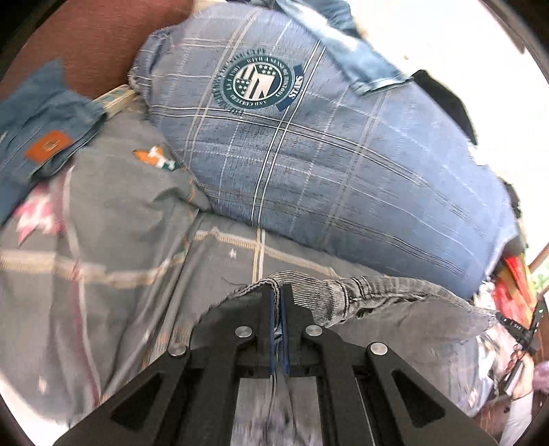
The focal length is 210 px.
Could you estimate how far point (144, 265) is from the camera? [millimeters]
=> 233 mm.
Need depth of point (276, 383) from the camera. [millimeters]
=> 217 mm.
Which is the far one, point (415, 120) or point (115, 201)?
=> Point (415, 120).
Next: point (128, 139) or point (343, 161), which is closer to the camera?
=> Point (128, 139).
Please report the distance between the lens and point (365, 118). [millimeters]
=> 303 mm.
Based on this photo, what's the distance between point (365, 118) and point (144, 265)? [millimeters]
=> 409 mm.
